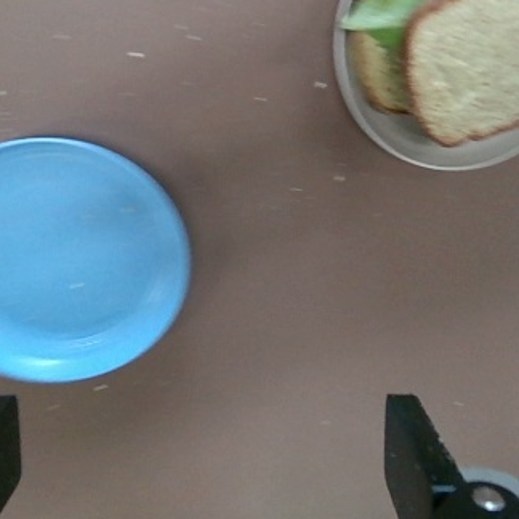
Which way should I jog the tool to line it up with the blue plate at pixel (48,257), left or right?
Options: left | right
left
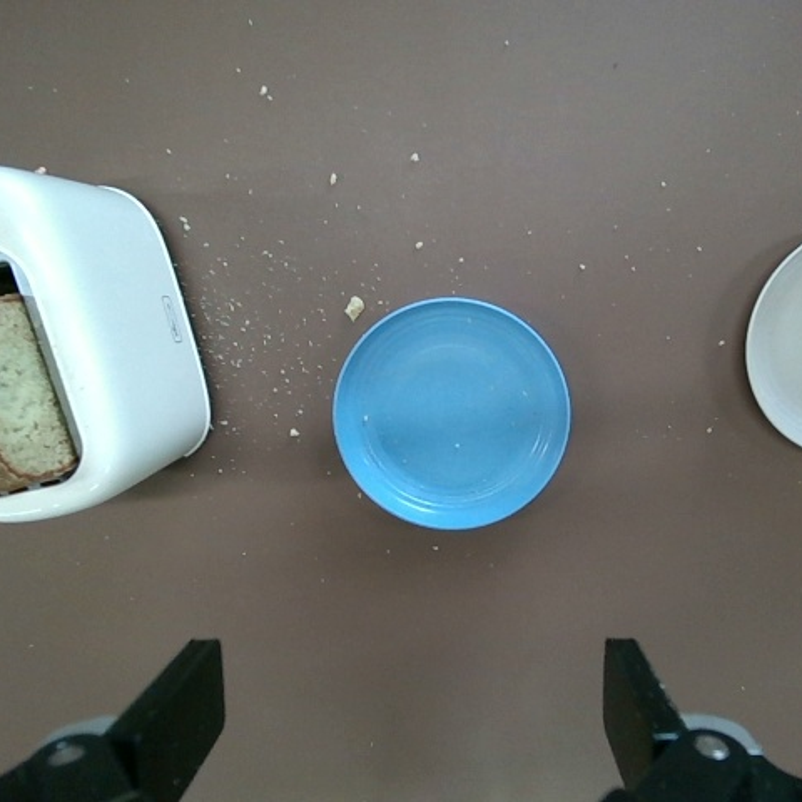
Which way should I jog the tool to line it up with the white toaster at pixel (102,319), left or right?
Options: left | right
left
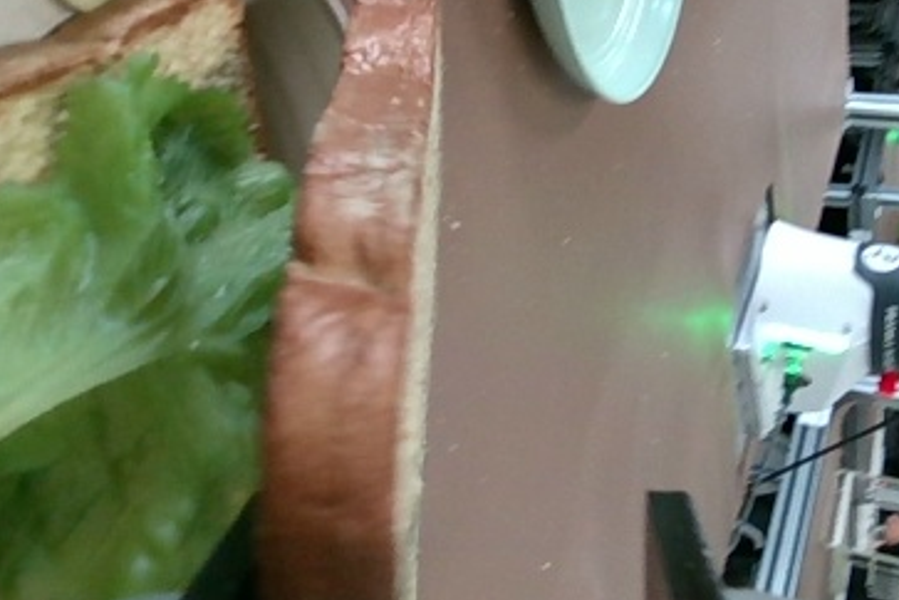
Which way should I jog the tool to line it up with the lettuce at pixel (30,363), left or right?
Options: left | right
left
